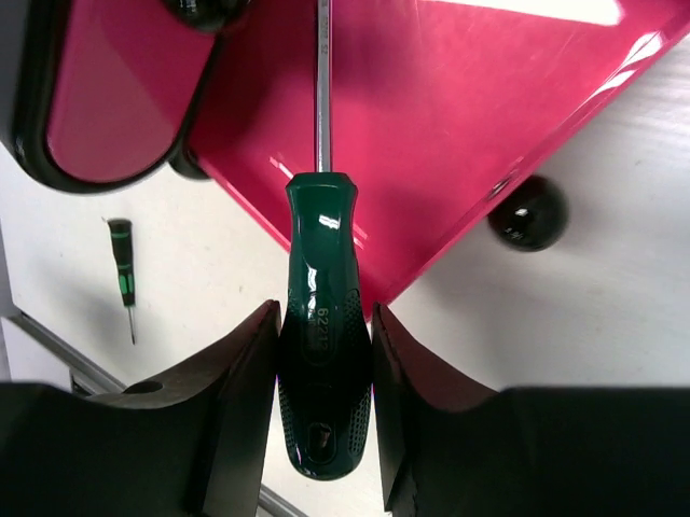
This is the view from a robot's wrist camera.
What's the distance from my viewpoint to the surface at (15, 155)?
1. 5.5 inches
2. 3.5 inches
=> 1
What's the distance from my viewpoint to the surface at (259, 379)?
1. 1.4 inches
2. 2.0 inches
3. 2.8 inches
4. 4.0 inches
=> 4
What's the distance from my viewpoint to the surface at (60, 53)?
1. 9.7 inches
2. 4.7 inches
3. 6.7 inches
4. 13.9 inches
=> 2
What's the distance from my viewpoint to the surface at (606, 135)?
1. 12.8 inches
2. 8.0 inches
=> 2
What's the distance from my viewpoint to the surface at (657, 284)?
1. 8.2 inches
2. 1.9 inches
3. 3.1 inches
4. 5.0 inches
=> 1
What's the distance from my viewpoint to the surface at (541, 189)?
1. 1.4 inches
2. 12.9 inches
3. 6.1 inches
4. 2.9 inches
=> 3
